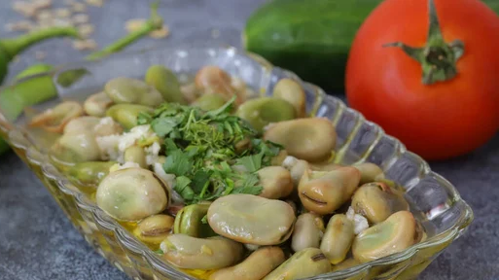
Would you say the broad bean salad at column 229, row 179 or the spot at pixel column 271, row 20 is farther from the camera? I'd go with the spot at pixel column 271, row 20.
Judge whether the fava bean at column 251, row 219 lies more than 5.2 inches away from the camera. Yes
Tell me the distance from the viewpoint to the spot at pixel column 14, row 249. I'd estimate 0.308 meters.
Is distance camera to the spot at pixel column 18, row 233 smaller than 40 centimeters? Yes
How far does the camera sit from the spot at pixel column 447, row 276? 0.294 meters, roughly.
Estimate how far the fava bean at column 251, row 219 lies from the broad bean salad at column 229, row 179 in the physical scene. About 0.022 meters, straight-line.
